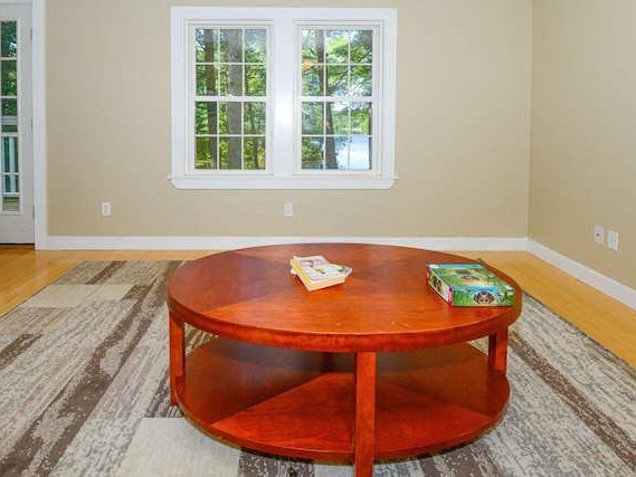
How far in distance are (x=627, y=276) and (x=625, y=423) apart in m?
1.82

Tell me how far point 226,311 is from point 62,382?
0.93 meters

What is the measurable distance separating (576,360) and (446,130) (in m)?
2.95

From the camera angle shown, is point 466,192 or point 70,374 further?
point 466,192

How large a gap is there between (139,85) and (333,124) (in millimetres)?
1667

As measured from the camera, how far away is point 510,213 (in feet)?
16.6

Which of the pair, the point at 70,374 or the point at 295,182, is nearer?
the point at 70,374

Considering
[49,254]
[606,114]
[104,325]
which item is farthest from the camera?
[49,254]

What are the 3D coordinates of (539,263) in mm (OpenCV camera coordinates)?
(1717, 191, 4553)

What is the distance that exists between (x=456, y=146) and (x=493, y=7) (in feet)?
3.90

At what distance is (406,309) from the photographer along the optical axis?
1.61m

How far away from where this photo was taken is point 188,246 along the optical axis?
199 inches

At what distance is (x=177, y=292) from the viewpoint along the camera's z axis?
70.2 inches

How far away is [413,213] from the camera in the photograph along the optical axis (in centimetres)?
508

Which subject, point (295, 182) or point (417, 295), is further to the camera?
point (295, 182)

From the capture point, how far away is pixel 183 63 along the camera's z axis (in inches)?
193

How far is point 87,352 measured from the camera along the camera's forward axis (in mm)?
2454

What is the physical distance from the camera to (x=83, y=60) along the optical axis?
488cm

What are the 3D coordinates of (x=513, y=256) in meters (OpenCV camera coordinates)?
(1.60, 0.15, 4.81)

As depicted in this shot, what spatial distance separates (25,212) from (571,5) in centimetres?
465

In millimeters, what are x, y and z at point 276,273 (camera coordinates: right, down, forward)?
(-146, 122, 2072)

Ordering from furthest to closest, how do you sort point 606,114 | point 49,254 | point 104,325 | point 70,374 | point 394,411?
point 49,254 > point 606,114 > point 104,325 > point 70,374 > point 394,411

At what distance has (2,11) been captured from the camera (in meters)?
4.87
